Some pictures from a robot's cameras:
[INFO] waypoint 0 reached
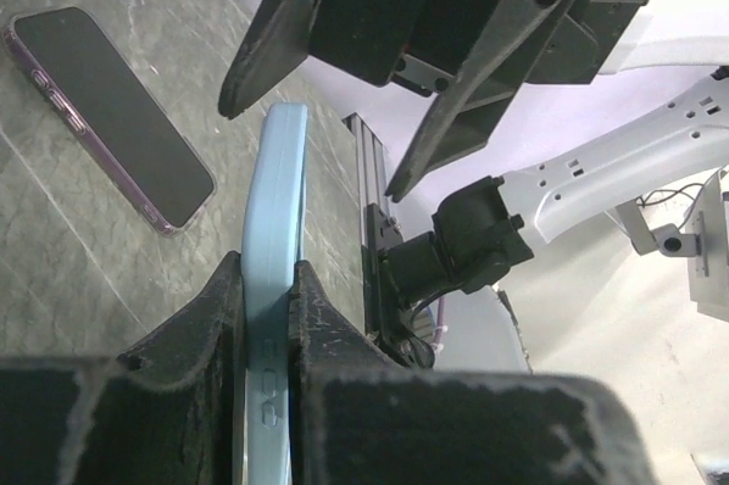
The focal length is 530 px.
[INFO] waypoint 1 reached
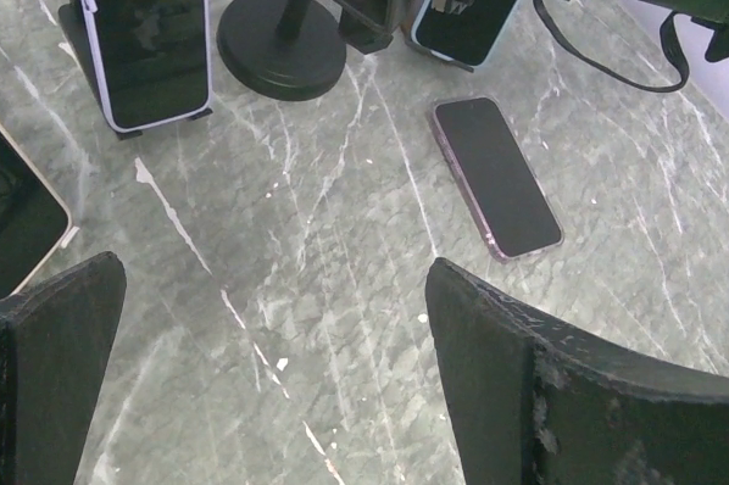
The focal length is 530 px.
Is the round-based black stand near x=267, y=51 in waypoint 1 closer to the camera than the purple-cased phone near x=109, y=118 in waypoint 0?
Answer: no
